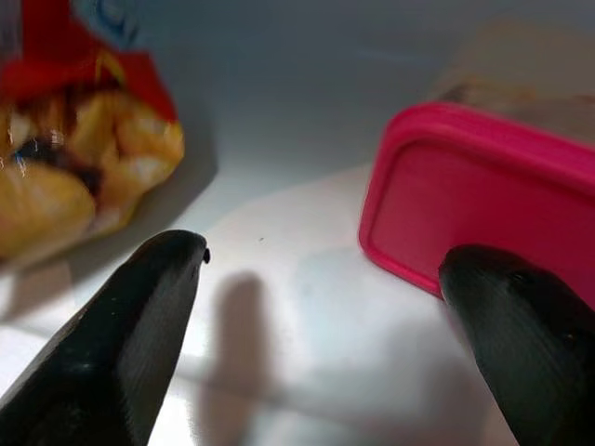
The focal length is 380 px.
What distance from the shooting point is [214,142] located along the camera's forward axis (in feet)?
0.545

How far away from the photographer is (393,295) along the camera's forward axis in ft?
0.405

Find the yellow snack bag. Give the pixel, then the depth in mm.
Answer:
(70,177), 109 mm

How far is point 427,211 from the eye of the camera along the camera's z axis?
0.336 feet

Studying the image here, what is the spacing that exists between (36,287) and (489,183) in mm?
143

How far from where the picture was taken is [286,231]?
14.1 cm

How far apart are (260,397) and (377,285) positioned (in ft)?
0.166

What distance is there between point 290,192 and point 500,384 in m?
0.097

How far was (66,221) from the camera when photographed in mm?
109

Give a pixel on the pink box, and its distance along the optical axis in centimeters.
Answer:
(482, 203), 9.2 centimeters

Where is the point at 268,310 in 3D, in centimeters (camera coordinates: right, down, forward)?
(-1.0, 3.1, 12.3)

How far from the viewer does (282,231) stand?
0.141m

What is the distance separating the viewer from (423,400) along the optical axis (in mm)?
103

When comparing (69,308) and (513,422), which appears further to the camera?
(69,308)

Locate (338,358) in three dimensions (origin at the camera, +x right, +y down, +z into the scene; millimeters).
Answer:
(12, 43, 113)

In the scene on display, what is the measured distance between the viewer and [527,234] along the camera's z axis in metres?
0.091

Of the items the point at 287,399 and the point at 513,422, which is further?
the point at 287,399

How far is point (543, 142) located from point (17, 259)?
13.9 cm
